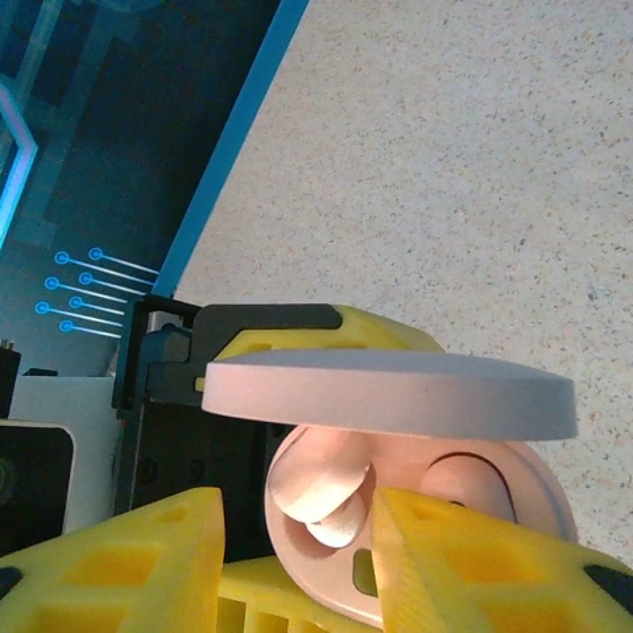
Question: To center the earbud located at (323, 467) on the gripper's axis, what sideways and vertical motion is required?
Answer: Right 0.005 metres, up 0.004 metres.

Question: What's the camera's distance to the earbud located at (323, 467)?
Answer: Approximately 0.098 metres.

